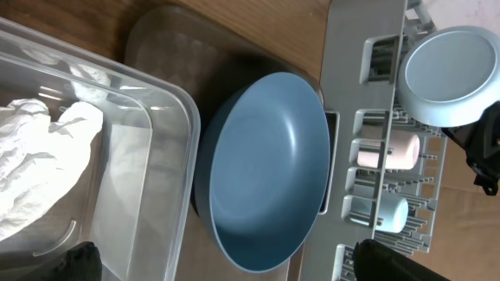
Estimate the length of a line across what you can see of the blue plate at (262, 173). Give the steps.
True span ≈ 18.6 cm
Edges: (247, 271), (276, 72)
Span in the image = √((276 - 247)² + (271 - 72)²) = 201 px
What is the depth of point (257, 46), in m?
0.31
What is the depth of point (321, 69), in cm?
41.6
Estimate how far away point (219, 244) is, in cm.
23.1
